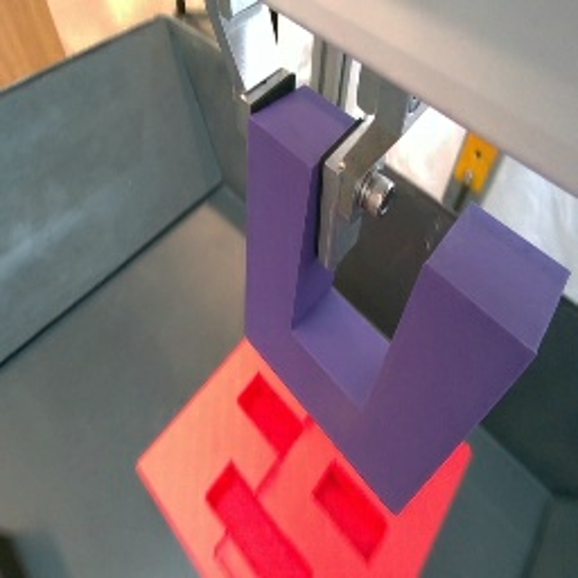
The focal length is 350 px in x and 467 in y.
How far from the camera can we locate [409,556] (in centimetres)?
30.0

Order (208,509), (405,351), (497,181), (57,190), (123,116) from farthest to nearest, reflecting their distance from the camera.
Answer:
(123,116) > (57,190) > (497,181) > (208,509) > (405,351)

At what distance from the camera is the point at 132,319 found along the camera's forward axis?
0.465 m

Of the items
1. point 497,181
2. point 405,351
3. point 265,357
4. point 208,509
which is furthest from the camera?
point 497,181

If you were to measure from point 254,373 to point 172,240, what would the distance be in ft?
0.784

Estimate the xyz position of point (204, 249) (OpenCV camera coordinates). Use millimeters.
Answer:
(-116, -43, 522)

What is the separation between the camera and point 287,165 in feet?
0.386

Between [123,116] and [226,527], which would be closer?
[226,527]

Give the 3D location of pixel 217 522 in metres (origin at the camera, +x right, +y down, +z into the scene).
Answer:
(-0.057, 0.155, 0.308)

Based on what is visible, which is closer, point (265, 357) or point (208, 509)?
point (265, 357)

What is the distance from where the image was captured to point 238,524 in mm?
347

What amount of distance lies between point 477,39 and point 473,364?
63mm

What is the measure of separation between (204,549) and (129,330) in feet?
0.794

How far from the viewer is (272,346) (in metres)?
0.175

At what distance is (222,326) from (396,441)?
350 mm

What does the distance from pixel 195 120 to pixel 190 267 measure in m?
0.189

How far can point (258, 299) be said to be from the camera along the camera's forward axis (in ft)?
0.546

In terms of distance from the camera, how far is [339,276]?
1.579 ft

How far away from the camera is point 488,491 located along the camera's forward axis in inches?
14.81

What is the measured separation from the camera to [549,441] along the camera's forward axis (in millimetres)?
361

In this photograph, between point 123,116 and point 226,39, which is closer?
point 226,39

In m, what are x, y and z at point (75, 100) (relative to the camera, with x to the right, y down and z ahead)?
(-0.283, -0.193, 0.477)

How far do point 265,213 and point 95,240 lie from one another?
42.9cm
